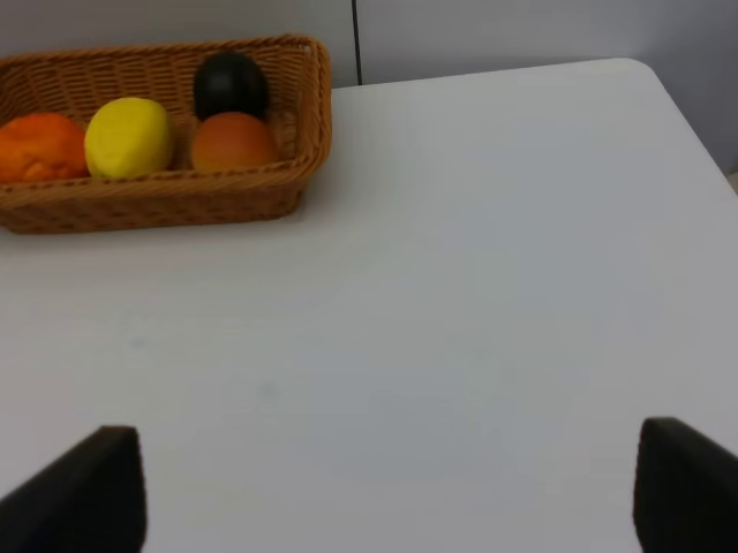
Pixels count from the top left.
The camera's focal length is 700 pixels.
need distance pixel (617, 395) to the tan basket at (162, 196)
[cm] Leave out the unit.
32.6
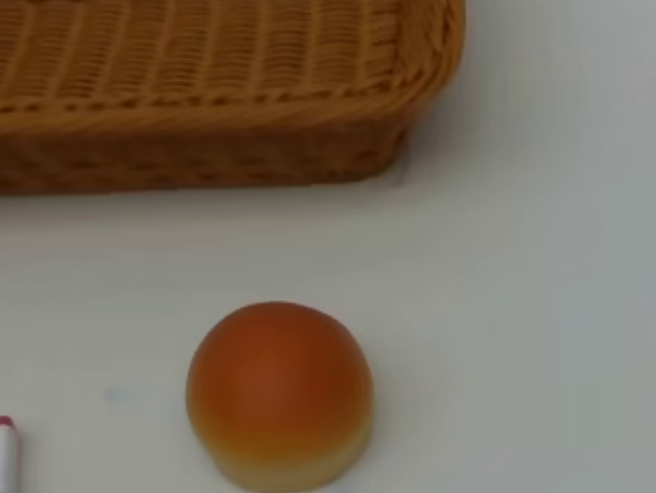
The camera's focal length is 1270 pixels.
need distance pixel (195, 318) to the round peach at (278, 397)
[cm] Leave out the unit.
10.2
